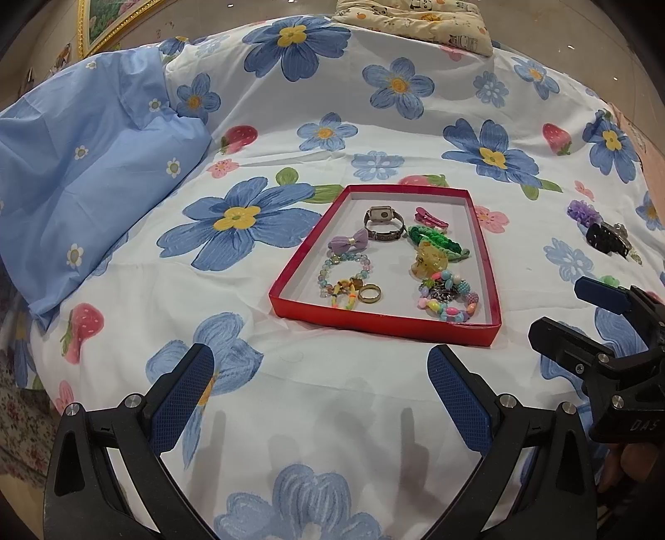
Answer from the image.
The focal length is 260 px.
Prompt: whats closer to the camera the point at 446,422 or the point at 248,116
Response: the point at 446,422

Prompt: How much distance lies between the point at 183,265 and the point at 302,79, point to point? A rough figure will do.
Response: 524 mm

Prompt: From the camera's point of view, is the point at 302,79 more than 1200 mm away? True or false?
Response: false

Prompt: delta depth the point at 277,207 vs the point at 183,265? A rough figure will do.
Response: 105 mm

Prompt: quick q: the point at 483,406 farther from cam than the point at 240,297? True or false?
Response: false

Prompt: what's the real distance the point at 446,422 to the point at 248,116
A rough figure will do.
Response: 735 mm

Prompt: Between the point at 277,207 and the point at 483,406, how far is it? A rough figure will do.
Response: 408 mm

